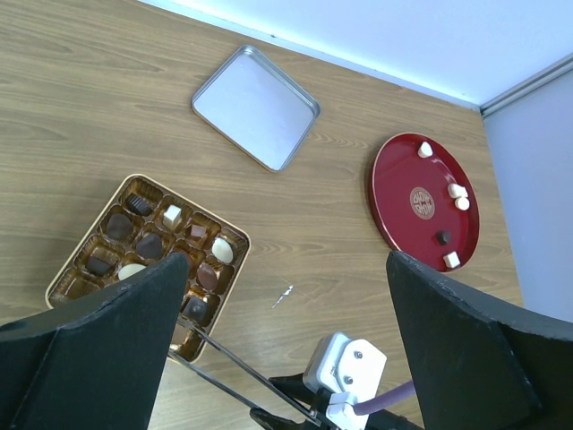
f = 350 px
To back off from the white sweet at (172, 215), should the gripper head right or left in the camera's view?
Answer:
Right
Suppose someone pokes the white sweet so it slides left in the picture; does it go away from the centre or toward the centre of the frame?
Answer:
Away from the centre
